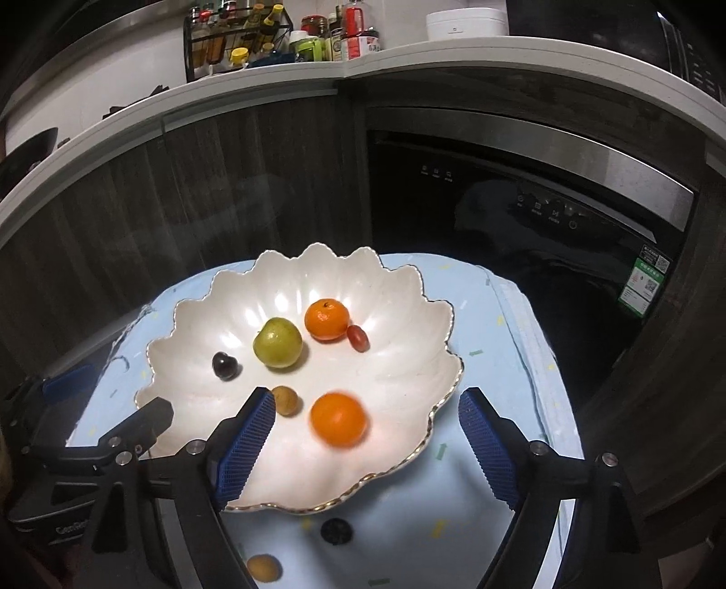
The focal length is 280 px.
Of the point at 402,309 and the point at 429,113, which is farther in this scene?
the point at 429,113

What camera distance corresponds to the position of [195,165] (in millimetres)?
390

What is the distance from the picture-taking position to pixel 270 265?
0.319 m

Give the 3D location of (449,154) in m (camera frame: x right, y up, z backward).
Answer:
(0.133, 0.253, -0.380)

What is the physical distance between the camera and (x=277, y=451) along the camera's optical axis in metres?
0.202

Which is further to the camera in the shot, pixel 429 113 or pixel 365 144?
pixel 365 144

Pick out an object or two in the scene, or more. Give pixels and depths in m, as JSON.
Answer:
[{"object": "dark cherry", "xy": [225, 365], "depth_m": 0.250}, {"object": "green fruit", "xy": [277, 342], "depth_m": 0.243}, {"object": "small brown fruit", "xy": [286, 400], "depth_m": 0.221}, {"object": "dark fruit", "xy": [336, 531], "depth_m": 0.148}, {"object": "small red tomato", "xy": [357, 339], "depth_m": 0.273}, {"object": "white scalloped plate", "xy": [408, 290], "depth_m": 0.267}]

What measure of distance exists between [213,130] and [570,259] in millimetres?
610

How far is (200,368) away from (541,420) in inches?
13.14

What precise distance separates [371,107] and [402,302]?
1.472 ft

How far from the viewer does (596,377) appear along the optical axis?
31.0 cm

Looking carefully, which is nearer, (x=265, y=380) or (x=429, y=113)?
(x=265, y=380)

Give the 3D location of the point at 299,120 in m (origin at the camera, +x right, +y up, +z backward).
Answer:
(-0.133, 0.388, -0.455)

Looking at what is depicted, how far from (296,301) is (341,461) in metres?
0.194

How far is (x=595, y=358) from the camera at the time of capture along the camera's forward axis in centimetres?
30.4

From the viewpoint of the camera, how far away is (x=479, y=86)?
0.267 meters

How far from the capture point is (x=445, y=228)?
0.474 meters

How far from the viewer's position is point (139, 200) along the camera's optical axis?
1.163ft
